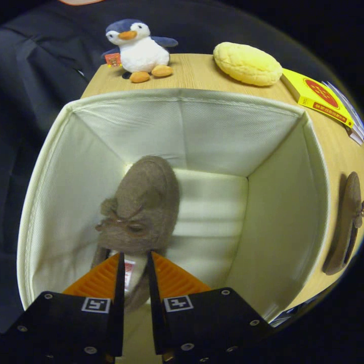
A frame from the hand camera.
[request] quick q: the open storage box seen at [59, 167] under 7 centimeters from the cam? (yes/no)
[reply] no
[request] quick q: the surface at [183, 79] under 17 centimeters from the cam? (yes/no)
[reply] no
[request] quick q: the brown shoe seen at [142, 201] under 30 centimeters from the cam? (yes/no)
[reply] yes
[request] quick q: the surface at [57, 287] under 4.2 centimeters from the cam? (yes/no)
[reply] no
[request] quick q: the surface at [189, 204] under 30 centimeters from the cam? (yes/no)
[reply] yes
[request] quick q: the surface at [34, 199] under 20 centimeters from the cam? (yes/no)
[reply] yes
